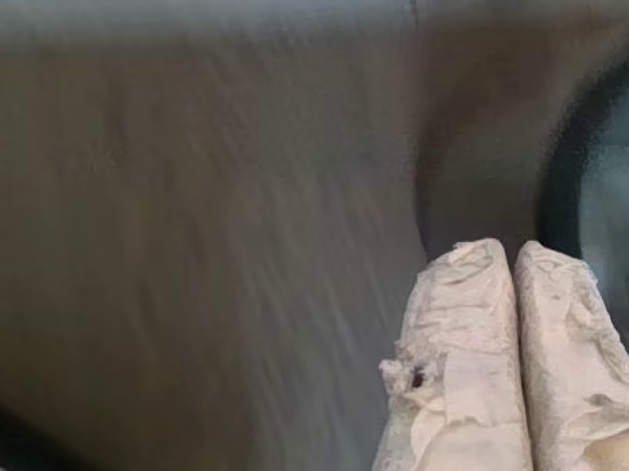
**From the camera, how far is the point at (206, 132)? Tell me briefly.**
The camera depth at the point at (206, 132) is 29.8 inches.

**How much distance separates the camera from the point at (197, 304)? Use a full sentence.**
The point at (197, 304) has a depth from the camera of 29.7 inches.

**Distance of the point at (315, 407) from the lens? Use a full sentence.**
The camera is separated from the point at (315, 407) by 30.0 inches.

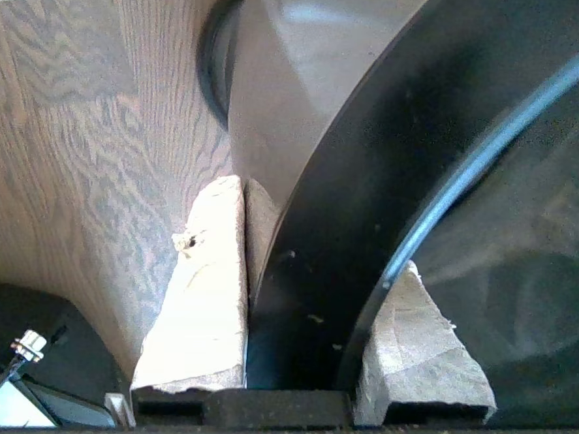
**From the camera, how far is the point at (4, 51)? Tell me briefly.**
The camera depth at the point at (4, 51) is 18.8 inches.

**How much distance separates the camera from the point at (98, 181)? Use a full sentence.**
The point at (98, 181) has a depth from the camera of 22.9 inches.

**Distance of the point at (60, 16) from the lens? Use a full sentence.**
The camera is separated from the point at (60, 16) by 18.9 inches.

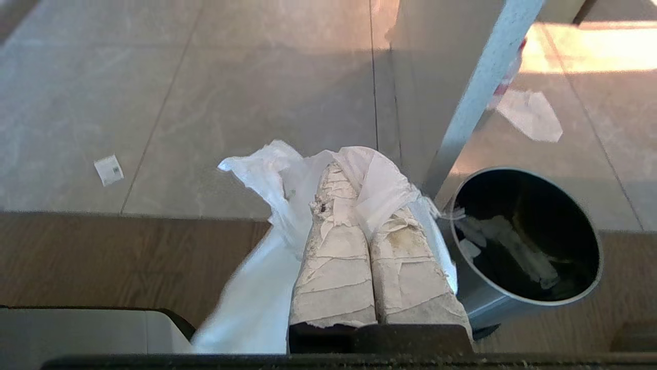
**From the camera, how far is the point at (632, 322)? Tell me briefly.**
The camera depth at the point at (632, 322) is 27.4 inches.

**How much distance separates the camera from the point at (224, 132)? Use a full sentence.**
The point at (224, 132) has a depth from the camera of 35.9 inches.

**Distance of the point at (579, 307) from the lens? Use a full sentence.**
The camera is separated from the point at (579, 307) by 27.9 inches.

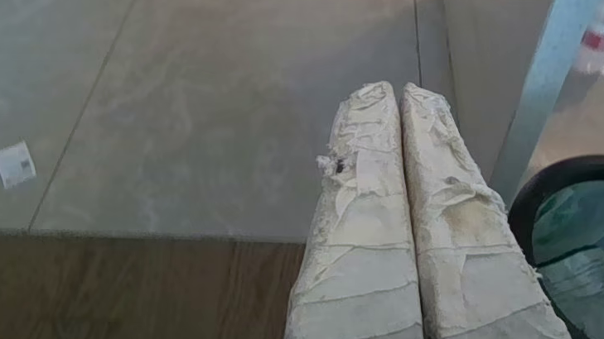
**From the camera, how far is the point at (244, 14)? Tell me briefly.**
The camera depth at the point at (244, 14) is 45.1 inches.

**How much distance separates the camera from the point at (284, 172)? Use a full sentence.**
The point at (284, 172) has a depth from the camera of 35.3 inches.

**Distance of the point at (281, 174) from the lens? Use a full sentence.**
The camera is separated from the point at (281, 174) by 35.2 inches.

